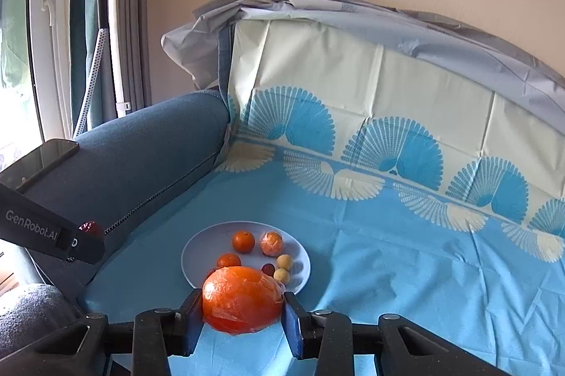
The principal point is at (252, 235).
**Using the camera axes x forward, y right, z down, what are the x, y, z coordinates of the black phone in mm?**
398, -311, -104

